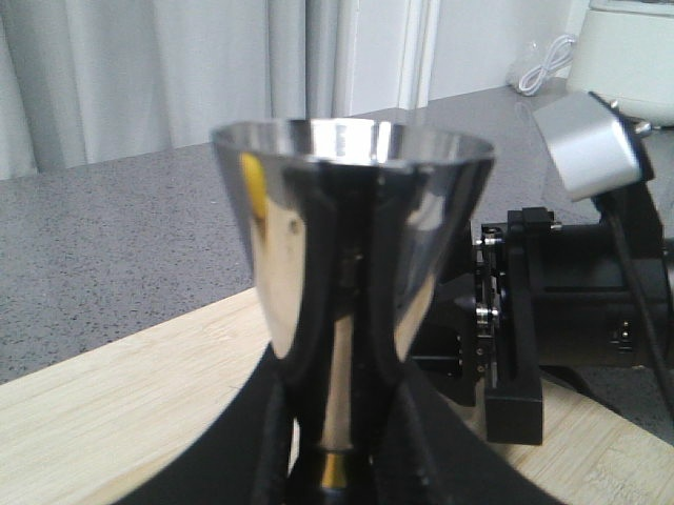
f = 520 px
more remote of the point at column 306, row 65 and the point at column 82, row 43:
The point at column 306, row 65.
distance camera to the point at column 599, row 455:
22.1 cm.
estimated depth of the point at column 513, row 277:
21.6 cm.
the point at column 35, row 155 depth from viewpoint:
52.5 cm.
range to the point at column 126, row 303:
33.2 cm.
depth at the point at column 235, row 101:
65.6 cm.
